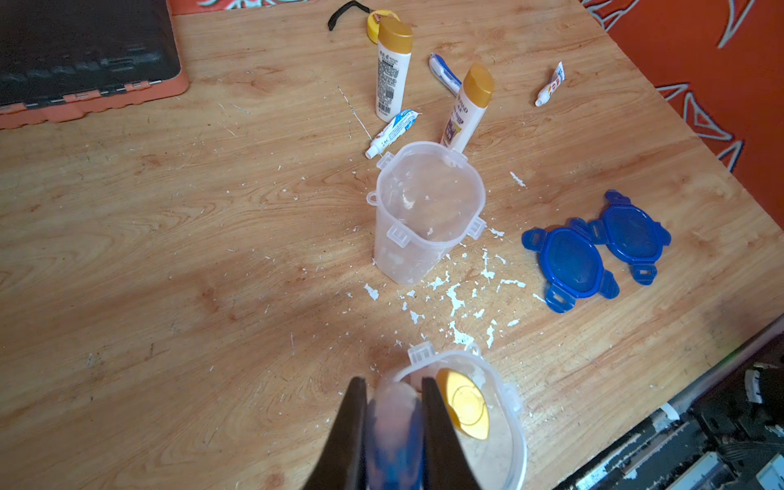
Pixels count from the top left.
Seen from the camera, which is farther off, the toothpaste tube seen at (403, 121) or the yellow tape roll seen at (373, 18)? the yellow tape roll
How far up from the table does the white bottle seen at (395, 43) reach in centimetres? approximately 11.6 cm
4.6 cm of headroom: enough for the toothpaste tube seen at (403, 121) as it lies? yes
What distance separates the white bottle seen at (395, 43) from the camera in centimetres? approximately 29.9 cm
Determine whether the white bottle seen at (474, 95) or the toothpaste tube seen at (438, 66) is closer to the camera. the white bottle
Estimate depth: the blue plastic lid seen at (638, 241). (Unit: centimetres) approximately 37.1 cm
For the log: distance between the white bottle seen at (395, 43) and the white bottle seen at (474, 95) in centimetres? approximately 10.2 cm
